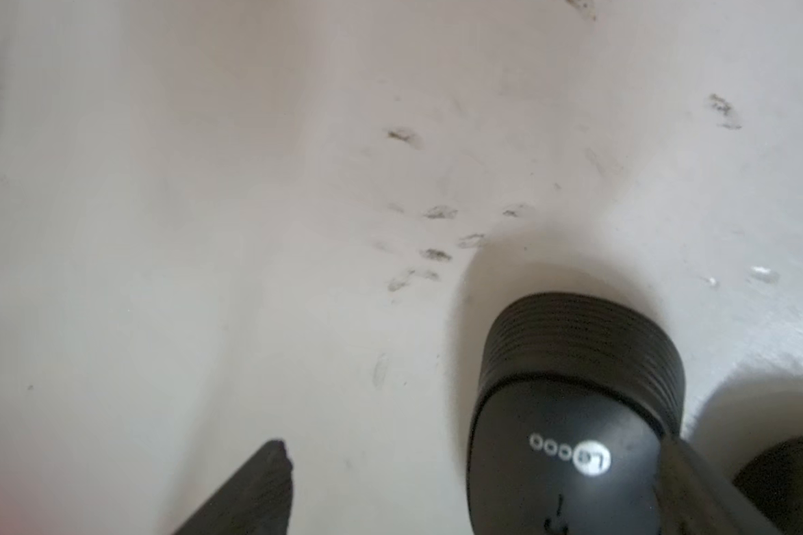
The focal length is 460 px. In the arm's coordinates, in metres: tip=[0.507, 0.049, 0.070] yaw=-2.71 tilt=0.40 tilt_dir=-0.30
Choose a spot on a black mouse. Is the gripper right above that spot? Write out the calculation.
Black mouse: at (579, 388)
Where the gripper would land: (499, 392)
Gap right in the picture ~ 0.020 m
Gap up in the picture ~ 0.006 m
Picture right, in the arm's axes = (cos(yaw), sin(yaw)) = (cos(-2.71), sin(-2.71)) = (-0.908, -0.418)
Picture up, in the arm's axes = (-sin(yaw), cos(yaw)) = (0.418, -0.908)
Move = gap right * picture right + gap up * picture up = 0.020 * (-0.908, -0.418) + 0.006 * (0.418, -0.908) = (-0.016, -0.014) m
Goal = tip + move = (0.507, 0.049) + (-0.016, -0.014) = (0.491, 0.035) m
Distance to move = sqrt((-0.016)**2 + (-0.014)**2) = 0.021 m
Lined up (within 0.02 m)? 0.021 >= 0.02, so no
